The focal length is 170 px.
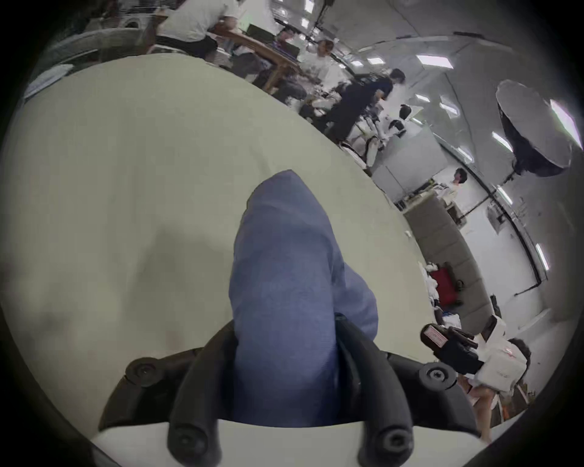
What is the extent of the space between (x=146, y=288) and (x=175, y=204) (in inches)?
3.56

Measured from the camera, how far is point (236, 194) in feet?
0.706

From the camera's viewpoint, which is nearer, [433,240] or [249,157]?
[249,157]

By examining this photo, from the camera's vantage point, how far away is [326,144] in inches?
29.62

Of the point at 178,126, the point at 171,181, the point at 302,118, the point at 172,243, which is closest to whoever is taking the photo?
the point at 172,243

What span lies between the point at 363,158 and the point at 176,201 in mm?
2925

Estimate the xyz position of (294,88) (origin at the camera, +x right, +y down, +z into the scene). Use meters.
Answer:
(0.023, -1.621, 1.479)

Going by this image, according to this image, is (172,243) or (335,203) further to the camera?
(335,203)

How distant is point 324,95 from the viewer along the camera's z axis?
2811mm

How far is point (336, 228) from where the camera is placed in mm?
343

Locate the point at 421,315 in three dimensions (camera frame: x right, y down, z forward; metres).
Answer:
(0.473, 0.298, 0.472)

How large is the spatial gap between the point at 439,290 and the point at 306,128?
3.869 ft

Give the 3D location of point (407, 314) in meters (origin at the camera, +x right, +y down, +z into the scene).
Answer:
(0.323, 0.227, 0.382)

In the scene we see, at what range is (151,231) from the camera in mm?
123

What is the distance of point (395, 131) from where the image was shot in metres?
1.904

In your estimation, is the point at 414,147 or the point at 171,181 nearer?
the point at 171,181

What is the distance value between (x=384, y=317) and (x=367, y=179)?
34.02 inches

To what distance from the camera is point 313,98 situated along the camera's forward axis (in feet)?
9.751

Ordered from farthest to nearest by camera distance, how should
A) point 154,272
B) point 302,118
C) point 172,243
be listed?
point 302,118
point 172,243
point 154,272

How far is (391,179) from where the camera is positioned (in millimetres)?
2964

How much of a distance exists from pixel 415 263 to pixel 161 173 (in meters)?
1.022

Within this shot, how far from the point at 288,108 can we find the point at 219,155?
0.742 m

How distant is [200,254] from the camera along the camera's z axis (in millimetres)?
146
